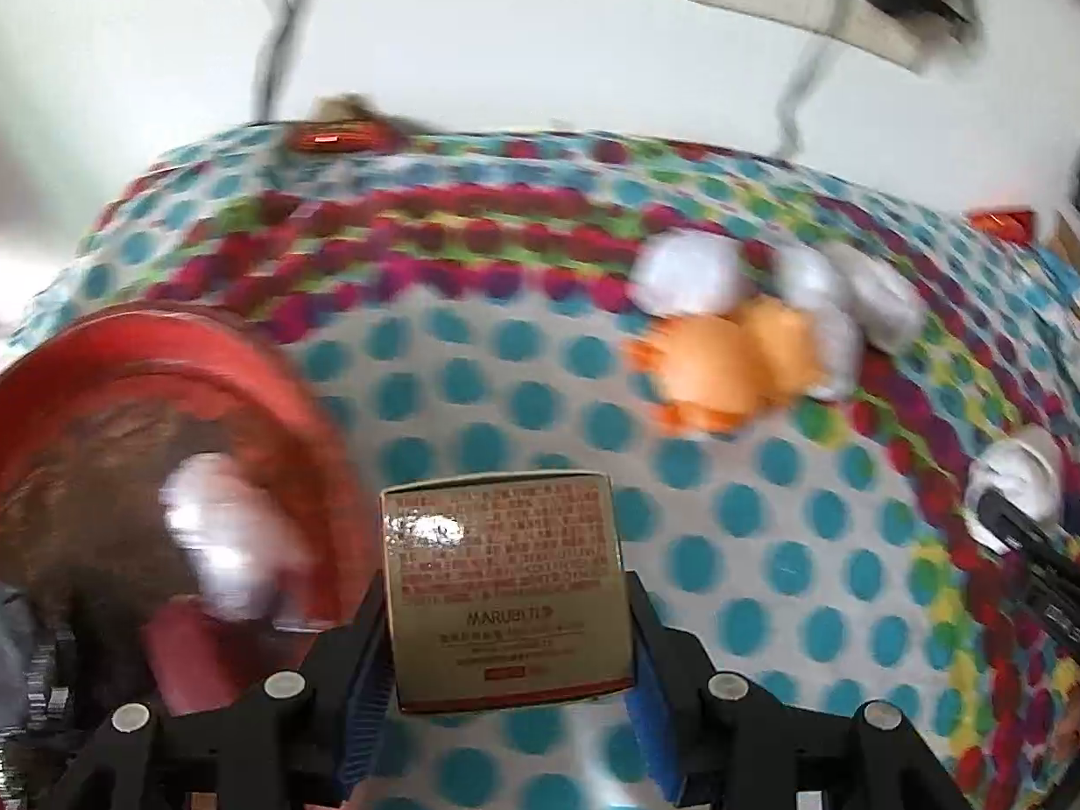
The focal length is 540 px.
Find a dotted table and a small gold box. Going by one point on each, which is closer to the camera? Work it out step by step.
Dotted table: pixel (776, 559), depth ~ 20.8 cm
Small gold box: pixel (505, 586), depth ~ 9.3 cm
Comparison: 9.3 < 20.8
Closer to the camera: small gold box
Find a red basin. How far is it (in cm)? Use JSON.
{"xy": [102, 376], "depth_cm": 25.2}
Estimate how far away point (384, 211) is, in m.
0.299
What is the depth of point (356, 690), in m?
0.074
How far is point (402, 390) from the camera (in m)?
0.246
